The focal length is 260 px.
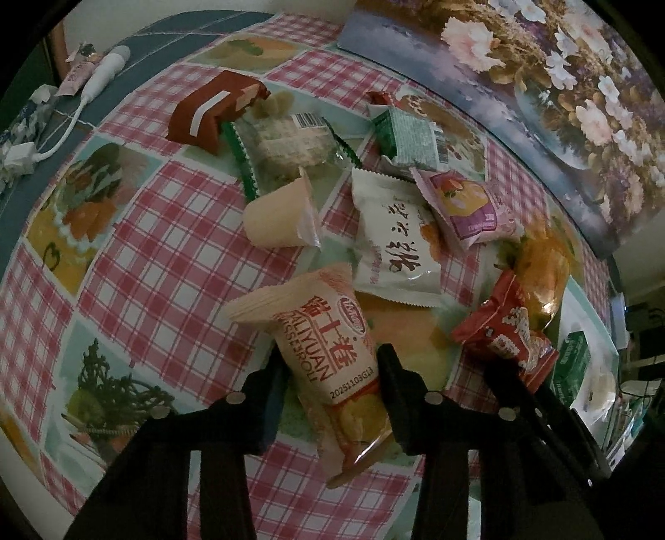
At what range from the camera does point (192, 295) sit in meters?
0.125

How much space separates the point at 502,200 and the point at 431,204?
0.072 metres

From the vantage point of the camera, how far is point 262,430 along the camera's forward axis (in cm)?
6.6

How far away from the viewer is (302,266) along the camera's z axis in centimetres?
14.4

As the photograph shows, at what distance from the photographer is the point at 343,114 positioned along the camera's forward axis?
185 mm

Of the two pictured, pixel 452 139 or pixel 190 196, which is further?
pixel 452 139

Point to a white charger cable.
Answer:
(83, 100)

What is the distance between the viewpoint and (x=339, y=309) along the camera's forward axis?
4.06 inches

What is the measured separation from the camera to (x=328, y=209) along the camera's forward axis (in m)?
0.157

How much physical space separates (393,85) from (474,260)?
21.9cm

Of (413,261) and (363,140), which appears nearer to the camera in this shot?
(413,261)

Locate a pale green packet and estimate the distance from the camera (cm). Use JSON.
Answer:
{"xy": [410, 135], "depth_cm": 16.0}

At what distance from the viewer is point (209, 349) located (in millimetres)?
121

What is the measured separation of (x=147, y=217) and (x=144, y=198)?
1.7 centimetres

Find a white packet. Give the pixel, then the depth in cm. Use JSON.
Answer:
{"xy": [395, 249], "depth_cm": 13.8}

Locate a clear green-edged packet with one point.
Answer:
[287, 146]

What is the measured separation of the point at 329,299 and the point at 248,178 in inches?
3.70

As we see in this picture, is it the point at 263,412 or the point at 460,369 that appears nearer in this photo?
the point at 263,412

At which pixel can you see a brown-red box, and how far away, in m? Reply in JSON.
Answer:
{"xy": [212, 112], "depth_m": 0.130}

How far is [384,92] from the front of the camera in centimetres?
18.5

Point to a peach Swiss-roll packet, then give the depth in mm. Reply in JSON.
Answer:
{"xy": [328, 357], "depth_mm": 95}

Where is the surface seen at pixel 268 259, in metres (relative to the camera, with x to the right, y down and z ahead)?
(-0.036, -0.014, 0.140)

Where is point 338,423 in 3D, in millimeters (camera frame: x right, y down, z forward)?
(3, 56, 92)
